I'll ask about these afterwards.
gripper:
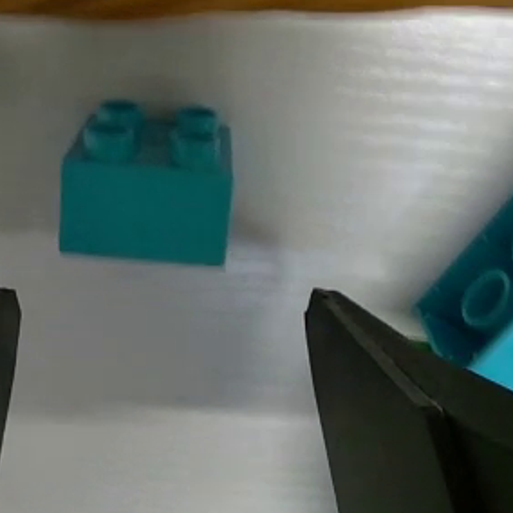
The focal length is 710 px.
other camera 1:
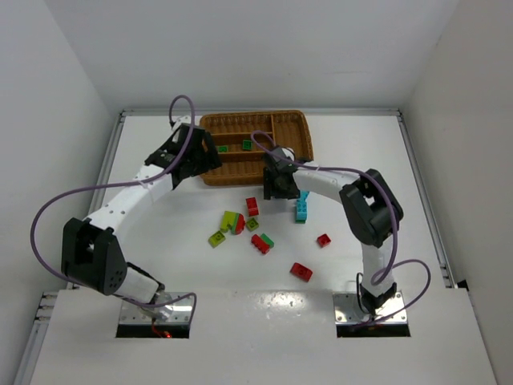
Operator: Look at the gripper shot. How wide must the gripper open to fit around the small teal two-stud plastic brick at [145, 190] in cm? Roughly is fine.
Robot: 3cm
